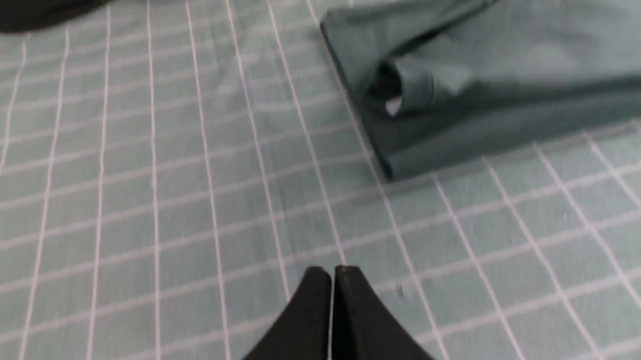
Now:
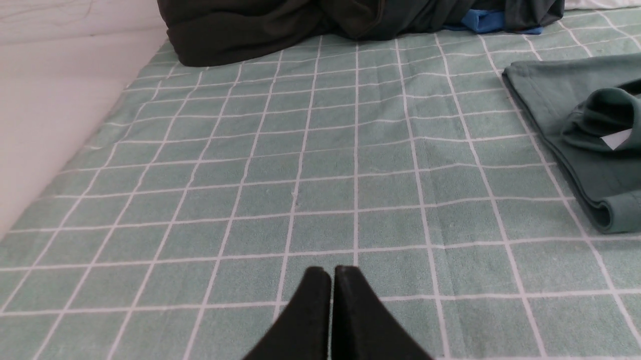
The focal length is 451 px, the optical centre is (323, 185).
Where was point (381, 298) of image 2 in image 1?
[239, 268]
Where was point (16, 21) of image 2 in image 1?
out of view
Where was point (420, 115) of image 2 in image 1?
[255, 77]
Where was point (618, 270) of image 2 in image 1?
[401, 212]
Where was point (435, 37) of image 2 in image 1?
out of view
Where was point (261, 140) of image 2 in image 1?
[110, 125]
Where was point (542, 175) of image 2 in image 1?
[351, 133]
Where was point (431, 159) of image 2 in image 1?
[268, 128]
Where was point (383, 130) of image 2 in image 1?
[224, 101]
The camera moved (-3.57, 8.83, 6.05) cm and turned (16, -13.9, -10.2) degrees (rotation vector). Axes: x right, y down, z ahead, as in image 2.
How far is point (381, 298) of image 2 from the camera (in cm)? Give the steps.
Match in image 1: (239, 268)
Lens distortion: small
With the camera's turn undone = (239, 268) rotated by (-16, 13.9, 10.2) degrees = (321, 398)
Shift in y = 398 - 298 = 100 px
Pixels from centre = 398 - 185 = 213 px
Depth = (focal length * move down - pixels from centre * move ahead) / shift = (451 * 8.83 - 213 * 6.05) / 100 = (3982.33 - 1288.65) / 100 = 2693.68 / 100 = 26.9 cm
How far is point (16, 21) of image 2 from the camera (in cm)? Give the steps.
Match in image 1: out of view, so can't triangulate
Depth by eye ≈ 79.8 cm
